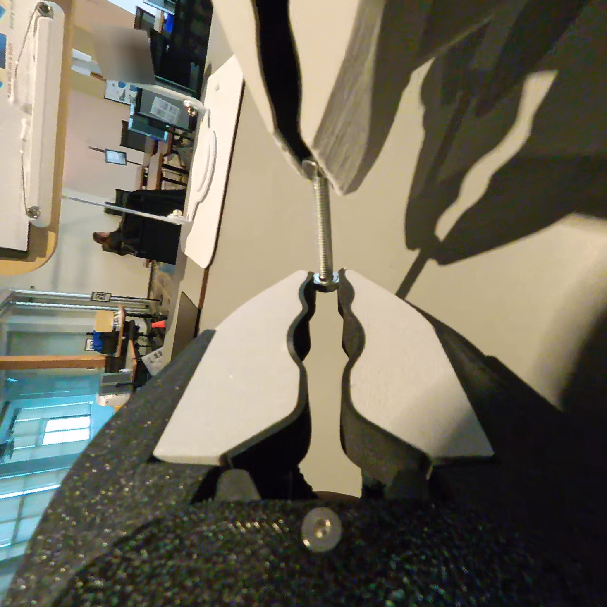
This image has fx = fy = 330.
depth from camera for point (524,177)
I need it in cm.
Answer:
10 centimetres.
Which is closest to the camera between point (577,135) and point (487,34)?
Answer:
Point (577,135).
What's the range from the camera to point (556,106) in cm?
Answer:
9 centimetres.
